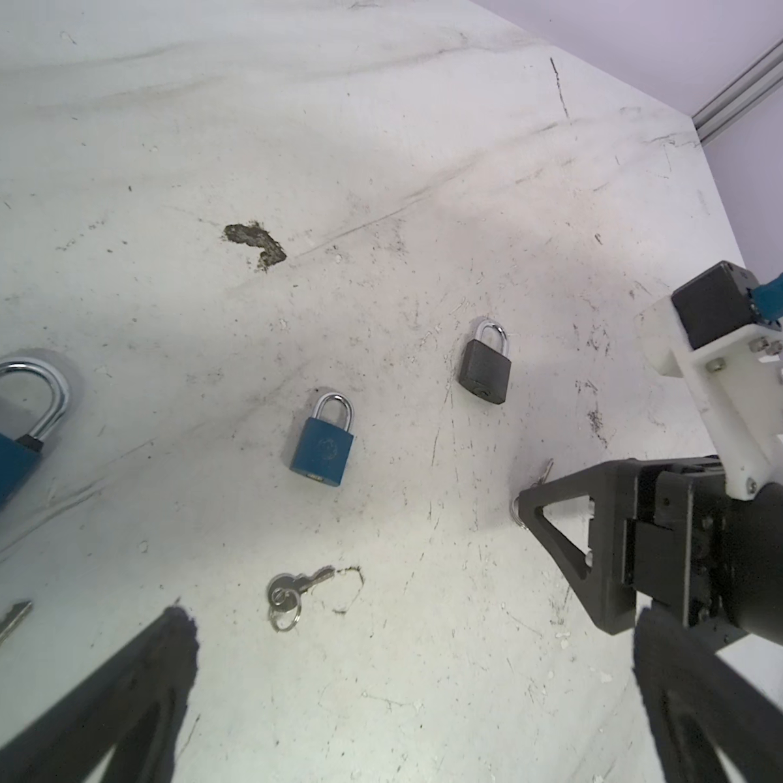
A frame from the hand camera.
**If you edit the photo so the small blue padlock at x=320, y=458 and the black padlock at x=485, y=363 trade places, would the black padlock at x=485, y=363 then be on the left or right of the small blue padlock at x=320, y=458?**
Left

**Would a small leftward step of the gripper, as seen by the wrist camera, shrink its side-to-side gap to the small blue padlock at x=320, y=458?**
Yes

